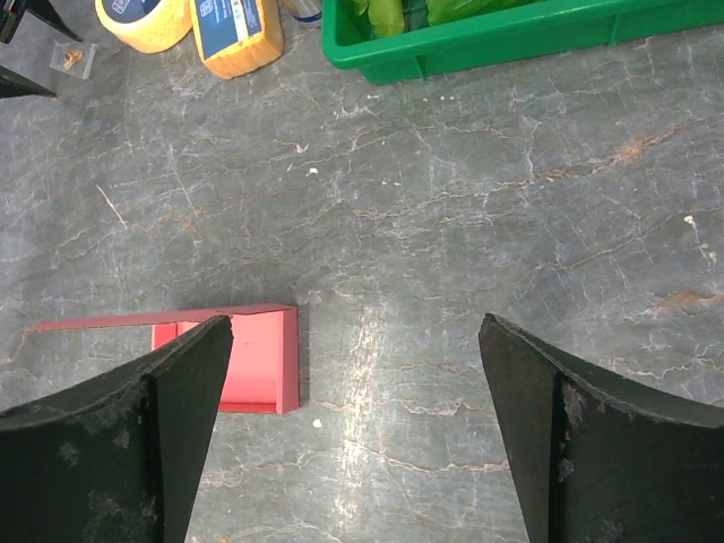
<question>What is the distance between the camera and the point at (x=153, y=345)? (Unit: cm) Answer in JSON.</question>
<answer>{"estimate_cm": 37.4}</answer>
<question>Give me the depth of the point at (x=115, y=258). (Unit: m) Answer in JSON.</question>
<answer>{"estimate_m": 0.439}</answer>
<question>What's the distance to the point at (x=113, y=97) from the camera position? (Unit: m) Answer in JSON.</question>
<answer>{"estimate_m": 0.468}</answer>
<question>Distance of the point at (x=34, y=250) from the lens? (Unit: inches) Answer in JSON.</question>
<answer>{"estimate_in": 19.1}</answer>
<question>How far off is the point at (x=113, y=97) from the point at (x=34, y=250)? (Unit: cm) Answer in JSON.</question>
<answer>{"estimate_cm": 19.1}</answer>
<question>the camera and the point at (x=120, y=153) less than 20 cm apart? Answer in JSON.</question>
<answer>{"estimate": false}</answer>
